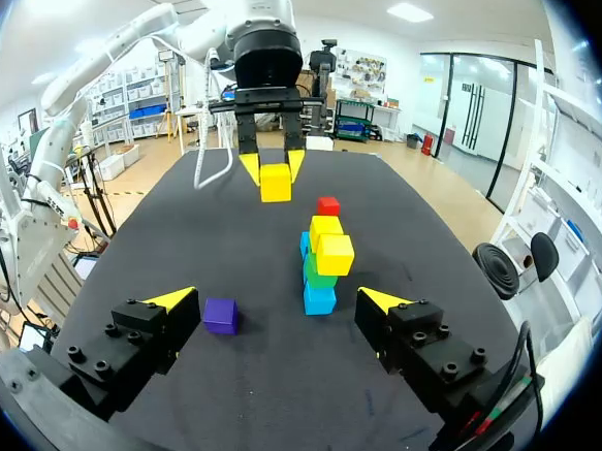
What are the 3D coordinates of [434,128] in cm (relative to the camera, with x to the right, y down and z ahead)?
(287.7, -199.6, 367.5)

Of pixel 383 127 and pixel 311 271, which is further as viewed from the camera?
pixel 383 127

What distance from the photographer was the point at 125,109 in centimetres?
296.7

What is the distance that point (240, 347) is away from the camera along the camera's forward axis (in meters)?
0.195

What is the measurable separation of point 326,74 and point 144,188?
7.879 ft

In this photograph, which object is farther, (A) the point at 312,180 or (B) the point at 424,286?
(A) the point at 312,180

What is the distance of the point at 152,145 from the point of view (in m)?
3.084

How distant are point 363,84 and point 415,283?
466.5 centimetres

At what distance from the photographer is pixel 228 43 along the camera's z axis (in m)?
0.203

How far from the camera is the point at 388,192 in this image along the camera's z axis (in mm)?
507

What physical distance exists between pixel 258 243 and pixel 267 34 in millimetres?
277

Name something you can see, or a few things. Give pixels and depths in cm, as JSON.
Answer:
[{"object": "purple cube", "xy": [219, 315], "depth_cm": 19.3}, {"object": "red cube", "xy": [327, 204], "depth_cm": 38.0}, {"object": "yellow cube", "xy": [275, 181], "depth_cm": 21.9}]

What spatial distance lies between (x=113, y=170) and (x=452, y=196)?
4.491 m

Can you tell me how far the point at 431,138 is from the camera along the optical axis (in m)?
3.661

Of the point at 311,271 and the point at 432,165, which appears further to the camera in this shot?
the point at 432,165

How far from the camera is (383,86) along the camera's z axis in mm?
3718

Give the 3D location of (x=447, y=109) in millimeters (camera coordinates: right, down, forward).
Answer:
(2987, -2228, 3169)

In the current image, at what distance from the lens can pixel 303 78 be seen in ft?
10.759
